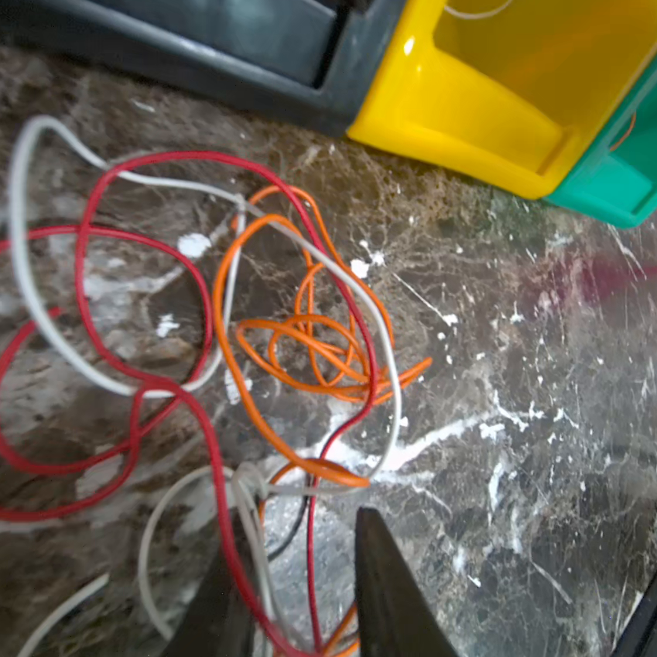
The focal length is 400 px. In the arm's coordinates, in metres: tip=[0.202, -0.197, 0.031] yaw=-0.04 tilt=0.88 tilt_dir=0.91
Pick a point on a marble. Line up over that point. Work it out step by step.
Marble: pixel (570, 411)
Going straight down, the gripper lands at: (261, 512)
Offset right in the image ~ 0.203 m
Offset up in the image ~ 0.022 m
Image right, in the arm's axes = (cos(yaw), sin(yaw)) = (cos(-0.04), sin(-0.04)) = (0.999, -0.040)
Image up, in the arm's axes = (-sin(yaw), cos(yaw)) = (0.040, 0.999)
Move = offset right * image right + offset up * image up = 0.203 * (0.999, -0.040) + 0.022 * (0.040, 0.999) = (0.204, 0.014) m
Target = tip + move = (0.202, -0.197) + (0.204, 0.014) = (0.406, -0.183) m
Length of the move = sqrt(0.204**2 + 0.014**2) = 0.204 m
Lined up already (within 0.02 m)? 0.204 >= 0.02, so no
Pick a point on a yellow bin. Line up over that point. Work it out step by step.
Yellow bin: pixel (492, 99)
Going straight down, the gripper lands at: (261, 512)
Offset right in the image ~ 0.060 m
Offset up in the image ~ 0.123 m
Image right, in the arm's axes = (cos(yaw), sin(yaw)) = (cos(-0.04), sin(-0.04)) = (0.999, -0.040)
Image up, in the arm's axes = (-sin(yaw), cos(yaw)) = (0.040, 0.999)
Move = offset right * image right + offset up * image up = 0.060 * (0.999, -0.040) + 0.123 * (0.040, 0.999) = (0.065, 0.120) m
Target = tip + move = (0.202, -0.197) + (0.065, 0.120) = (0.267, -0.077) m
Length of the move = sqrt(0.065**2 + 0.120**2) = 0.136 m
Lined up already (within 0.02 m)? 0.136 >= 0.02, so no
